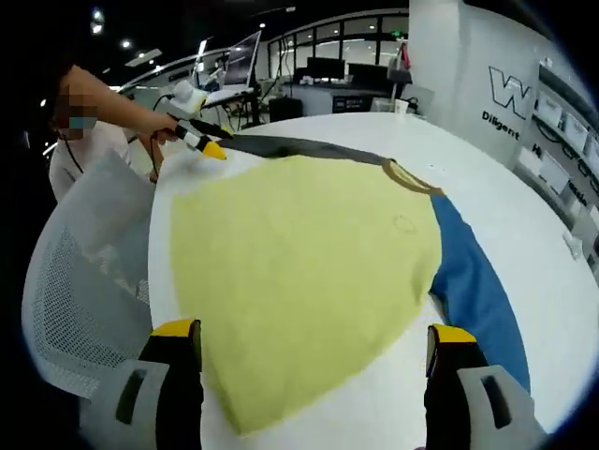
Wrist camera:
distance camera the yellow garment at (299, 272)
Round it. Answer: Somewhere near 21 cm.
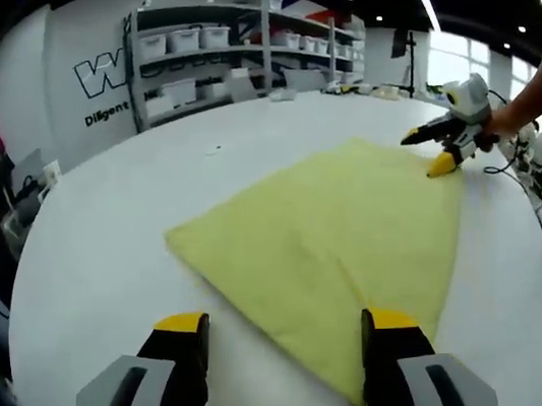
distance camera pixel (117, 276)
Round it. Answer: Somewhere near 16 cm.
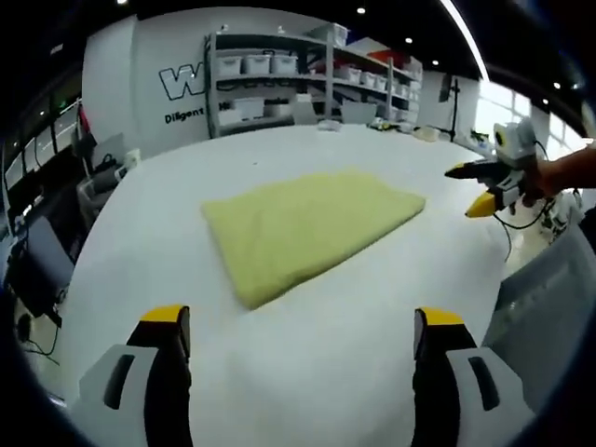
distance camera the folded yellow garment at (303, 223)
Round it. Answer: Somewhere near 29 cm.
